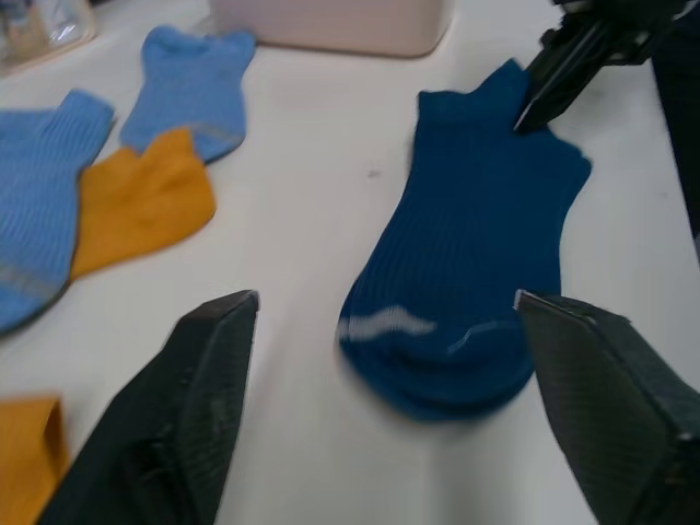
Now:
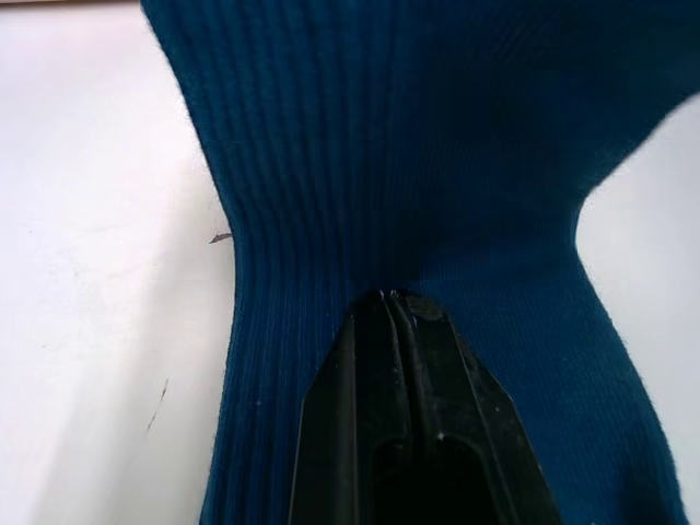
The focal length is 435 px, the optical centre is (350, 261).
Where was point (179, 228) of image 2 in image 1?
[355, 168]
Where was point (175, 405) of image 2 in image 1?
[344, 226]
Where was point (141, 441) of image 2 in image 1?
[329, 234]
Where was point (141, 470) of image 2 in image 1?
[328, 242]
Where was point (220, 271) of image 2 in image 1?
[372, 187]
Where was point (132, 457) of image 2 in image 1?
[325, 238]
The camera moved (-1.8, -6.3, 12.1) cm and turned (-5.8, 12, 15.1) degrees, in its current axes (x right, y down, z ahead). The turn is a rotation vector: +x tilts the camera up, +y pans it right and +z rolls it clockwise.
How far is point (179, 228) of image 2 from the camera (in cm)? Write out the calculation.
Match in image 1: (355, 168)
Lens distortion: small
Corrected for the turn = (355, 168) rotated by (5.8, -12, -15.1) degrees = (231, 132)
Disparity in y = 132 - 228 = -96 px
Pixels from centre = 132 - 261 = -129 px
Depth = (focal length * move down - pixels from centre * move ahead) / disparity = (435 * (-6.3) - (-129) * 12.1) / (-96) = (-2740.5 - (-1560.9)) / (-96) = -1179.6 / (-96) = 12.3 cm
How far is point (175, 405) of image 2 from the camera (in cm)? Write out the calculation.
Match in image 1: (344, 226)
Lens distortion: small
Corrected for the turn = (344, 226) rotated by (5.8, -12, -15.1) degrees = (236, 195)
Disparity in y = 195 - 405 = -210 px
Pixels from centre = 195 - 261 = -66 px
Depth = (focal length * move down - pixels from centre * move ahead) / disparity = (435 * (-6.3) - (-66) * 12.1) / (-210) = (-2740.5 - (-798.6)) / (-210) = -1941.9 / (-210) = 9.2 cm
